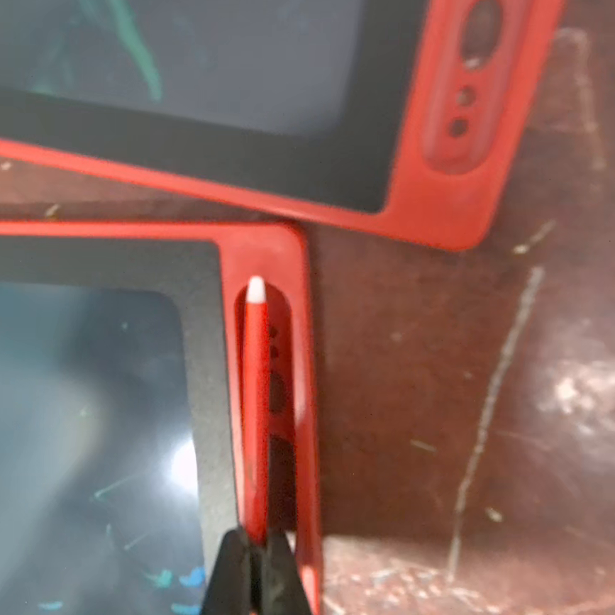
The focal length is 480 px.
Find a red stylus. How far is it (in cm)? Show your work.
Position in the image: (256, 364)
Edge pixels: (253, 540), (257, 276)
Apparent size = sqrt((257 - 253)^2 + (540 - 276)^2) = 264 px
Actual size ≈ 4.5 cm
Depth = focal length * actual size / apparent size = 480 * 4.5 / 264 = 8.2 cm
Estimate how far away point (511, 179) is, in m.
0.072
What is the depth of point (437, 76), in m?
0.068
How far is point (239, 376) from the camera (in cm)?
9.2
